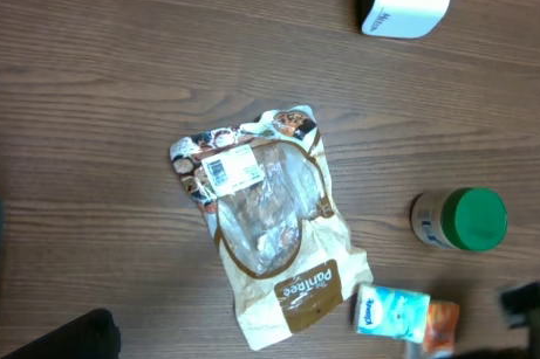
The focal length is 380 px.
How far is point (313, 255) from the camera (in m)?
0.385
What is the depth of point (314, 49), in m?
0.427
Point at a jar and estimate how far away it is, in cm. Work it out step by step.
Pixel: (459, 215)
Edges: (411, 219), (506, 219)
Size in the image = 506 - 411 = 95 px
Real size ≈ 9.9 cm
Depth = focal length · real size / size in the image = 380 · 9.9 / 95 = 39.6 cm
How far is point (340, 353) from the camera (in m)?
0.424
